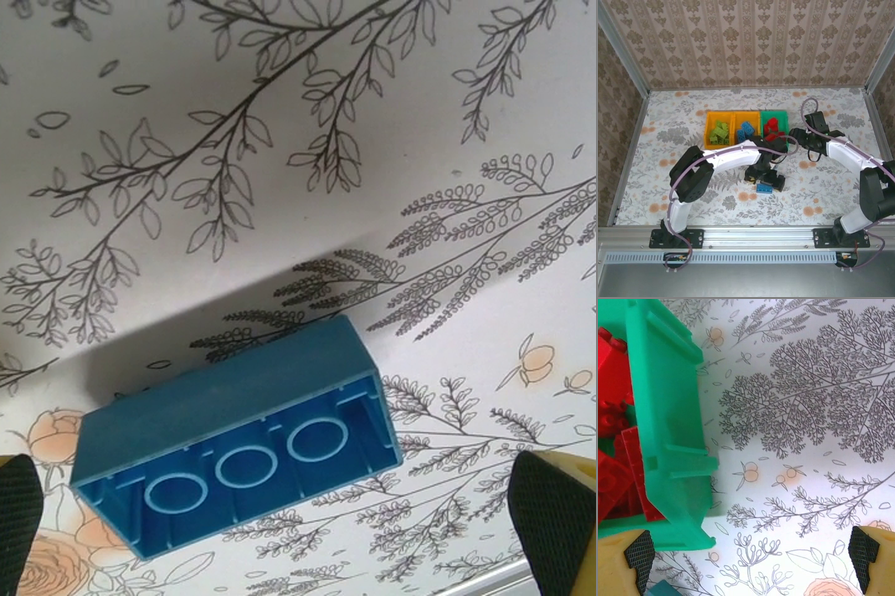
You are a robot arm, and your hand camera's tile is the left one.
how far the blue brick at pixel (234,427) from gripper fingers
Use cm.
1.3 cm.
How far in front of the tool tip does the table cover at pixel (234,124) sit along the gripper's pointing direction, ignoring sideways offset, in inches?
0.9 in.
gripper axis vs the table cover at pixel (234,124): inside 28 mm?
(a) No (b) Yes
(a)
